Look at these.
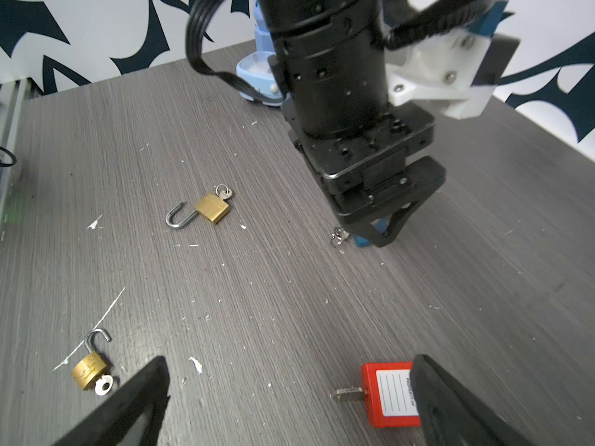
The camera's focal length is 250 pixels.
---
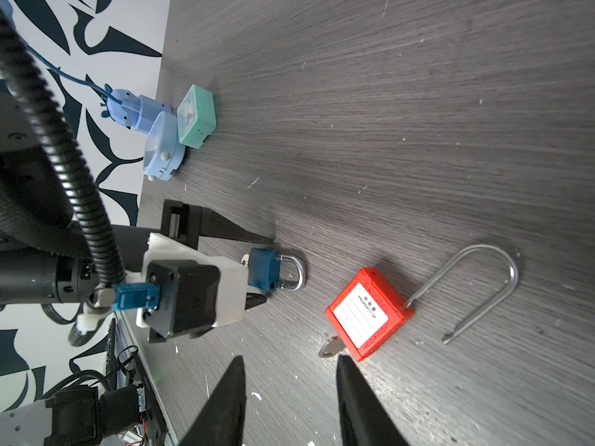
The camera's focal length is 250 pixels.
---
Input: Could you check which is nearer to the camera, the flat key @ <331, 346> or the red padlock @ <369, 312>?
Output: Looks like the red padlock.
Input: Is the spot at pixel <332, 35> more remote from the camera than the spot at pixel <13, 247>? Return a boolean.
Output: True
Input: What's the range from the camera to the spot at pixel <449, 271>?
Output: I'd say 150 millimeters.
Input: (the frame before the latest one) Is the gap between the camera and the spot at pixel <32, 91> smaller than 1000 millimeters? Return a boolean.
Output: True
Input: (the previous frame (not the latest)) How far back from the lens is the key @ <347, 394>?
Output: Depth: 201 millimeters.
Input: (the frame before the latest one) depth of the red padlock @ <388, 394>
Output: I'd estimate 186 millimeters.
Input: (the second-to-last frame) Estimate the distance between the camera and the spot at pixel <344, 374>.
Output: It's 211 millimeters away.
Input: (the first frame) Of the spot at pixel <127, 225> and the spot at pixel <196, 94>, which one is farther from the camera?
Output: The more distant is the spot at pixel <196, 94>.
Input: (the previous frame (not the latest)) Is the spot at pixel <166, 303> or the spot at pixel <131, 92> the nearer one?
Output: The closer one is the spot at pixel <166, 303>.
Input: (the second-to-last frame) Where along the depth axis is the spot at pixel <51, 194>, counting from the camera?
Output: Close to 319 millimeters.
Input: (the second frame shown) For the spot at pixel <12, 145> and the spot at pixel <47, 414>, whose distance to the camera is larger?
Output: The spot at pixel <47, 414> is the farther one.
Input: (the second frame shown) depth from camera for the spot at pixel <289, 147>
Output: It's about 255 millimeters away.
